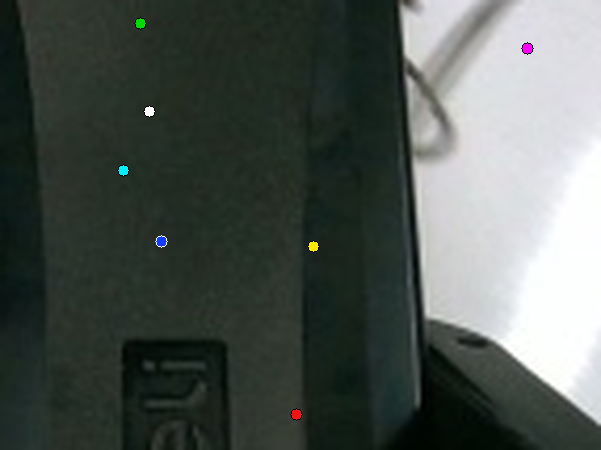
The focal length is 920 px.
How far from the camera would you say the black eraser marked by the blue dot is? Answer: The black eraser marked by the blue dot lies at roughly 79mm from the camera.
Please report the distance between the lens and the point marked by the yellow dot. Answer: In camera coordinates, the point marked by the yellow dot has a depth of 83mm.
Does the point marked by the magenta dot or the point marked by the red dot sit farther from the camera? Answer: Given the point marked by the magenta dot and the point marked by the red dot, the farther one from the lens is the point marked by the magenta dot.
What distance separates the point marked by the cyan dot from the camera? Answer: The scene depth at the point marked by the cyan dot is 80mm.
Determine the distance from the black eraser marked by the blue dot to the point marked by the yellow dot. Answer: Measured in 3D, the distance from the black eraser marked by the blue dot to the point marked by the yellow dot is 13mm.
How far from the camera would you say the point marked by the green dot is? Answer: In camera coordinates, the point marked by the green dot has a depth of 84mm.
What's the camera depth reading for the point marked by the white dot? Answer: The range from the camera to the point marked by the white dot is 82mm.
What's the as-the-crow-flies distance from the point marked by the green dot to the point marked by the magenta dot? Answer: The 3D distance between the point marked by the green dot and the point marked by the magenta dot comes to 73mm.
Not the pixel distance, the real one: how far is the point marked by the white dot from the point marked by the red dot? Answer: The estimated distance from the point marked by the red dot to the point marked by the white dot is 30mm.
